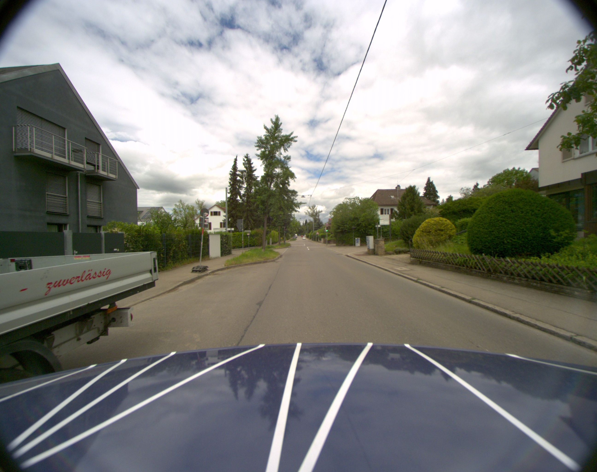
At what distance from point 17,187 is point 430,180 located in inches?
2605

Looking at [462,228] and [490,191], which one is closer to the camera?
[462,228]

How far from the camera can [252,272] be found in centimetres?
1053

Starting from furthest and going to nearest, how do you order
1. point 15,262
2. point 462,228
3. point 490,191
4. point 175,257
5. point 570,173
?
point 490,191 > point 462,228 > point 570,173 > point 175,257 > point 15,262

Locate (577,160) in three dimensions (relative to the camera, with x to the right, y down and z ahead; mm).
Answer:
(16114, -4518, 12148)

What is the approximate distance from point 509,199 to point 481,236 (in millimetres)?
1413

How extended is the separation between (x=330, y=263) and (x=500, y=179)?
4652 centimetres

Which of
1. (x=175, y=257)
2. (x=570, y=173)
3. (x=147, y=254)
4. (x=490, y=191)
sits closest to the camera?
(x=147, y=254)

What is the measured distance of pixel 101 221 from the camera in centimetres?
1431

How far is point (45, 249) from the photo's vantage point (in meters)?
5.00

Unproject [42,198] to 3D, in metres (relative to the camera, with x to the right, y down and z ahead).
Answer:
(-13.54, -2.08, 11.04)

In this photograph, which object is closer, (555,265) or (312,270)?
(555,265)

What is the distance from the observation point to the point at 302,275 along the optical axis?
8.84 meters

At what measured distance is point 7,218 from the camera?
31.8 feet

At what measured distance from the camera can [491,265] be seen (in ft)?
20.9

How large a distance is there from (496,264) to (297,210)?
2992 centimetres

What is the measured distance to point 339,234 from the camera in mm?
31630

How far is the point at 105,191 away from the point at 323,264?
15.9 metres

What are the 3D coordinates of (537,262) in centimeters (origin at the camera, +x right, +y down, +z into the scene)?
(705, 70, 623)

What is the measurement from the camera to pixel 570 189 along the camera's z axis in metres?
12.3

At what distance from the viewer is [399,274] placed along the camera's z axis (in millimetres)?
8565

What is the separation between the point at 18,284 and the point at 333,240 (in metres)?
42.1

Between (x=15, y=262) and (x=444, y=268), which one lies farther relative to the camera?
(x=444, y=268)
